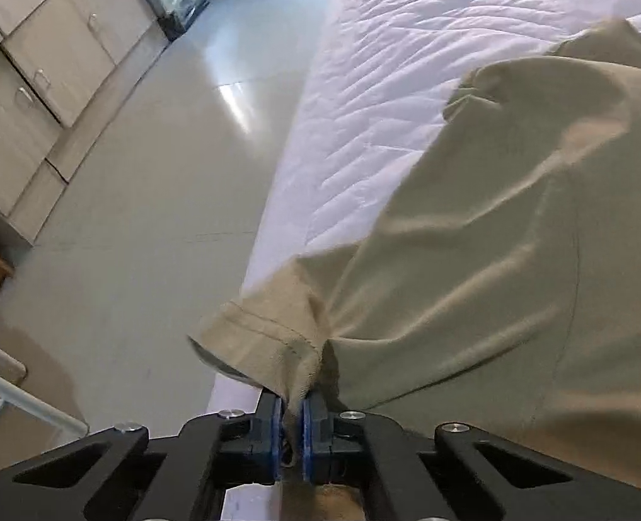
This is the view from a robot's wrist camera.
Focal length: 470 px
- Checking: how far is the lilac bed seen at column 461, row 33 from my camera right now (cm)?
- About 28.4 cm from the camera.
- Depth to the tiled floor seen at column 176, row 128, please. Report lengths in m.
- It's about 1.313 m away.
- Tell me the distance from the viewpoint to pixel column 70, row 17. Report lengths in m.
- The camera is 1.268 m from pixel column 70, row 17.
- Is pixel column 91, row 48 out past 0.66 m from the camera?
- Yes.
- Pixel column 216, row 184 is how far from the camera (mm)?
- 1097 mm, roughly.
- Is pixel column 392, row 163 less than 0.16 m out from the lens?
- No.
